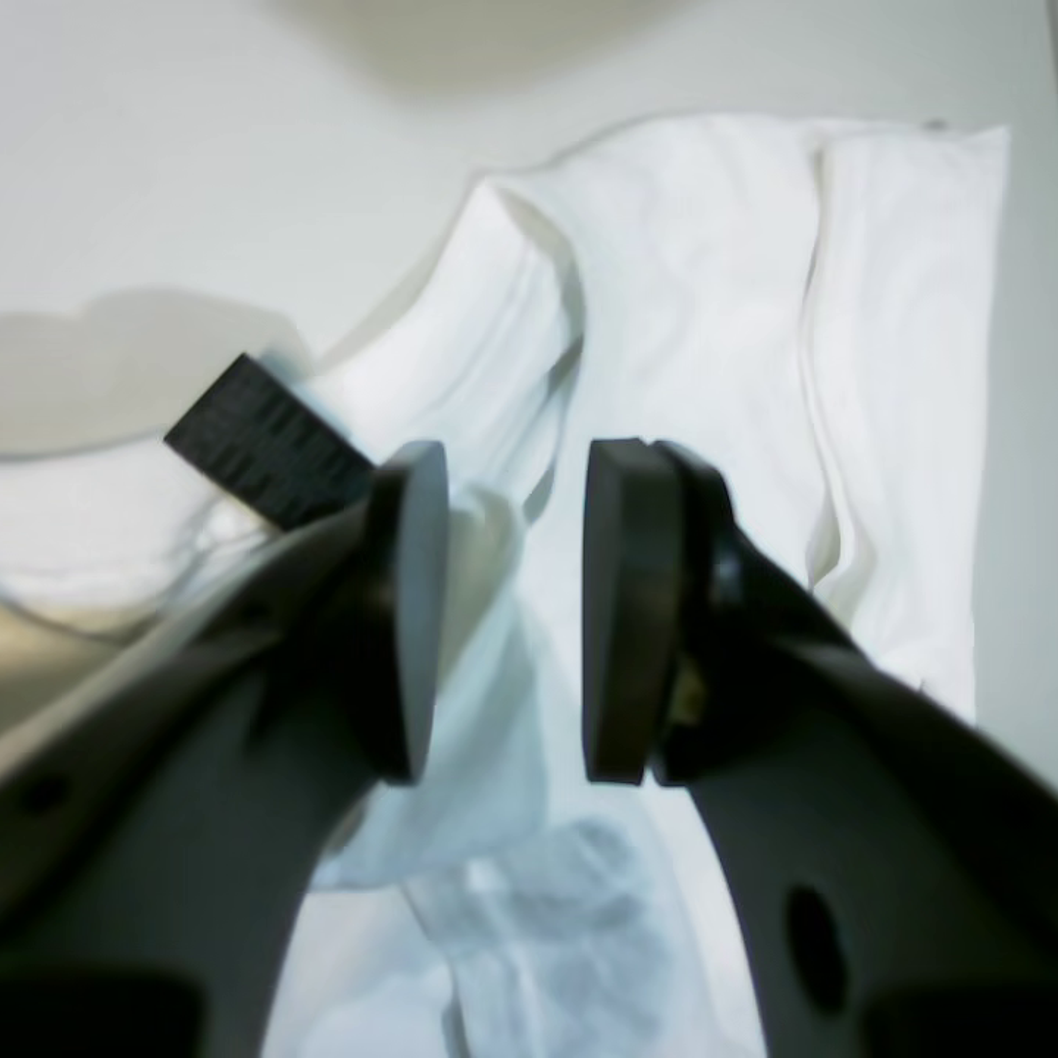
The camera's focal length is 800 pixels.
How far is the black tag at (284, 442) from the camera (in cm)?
14.2
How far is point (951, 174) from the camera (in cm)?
25.7
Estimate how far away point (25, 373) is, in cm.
13.1
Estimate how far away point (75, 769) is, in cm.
6.0
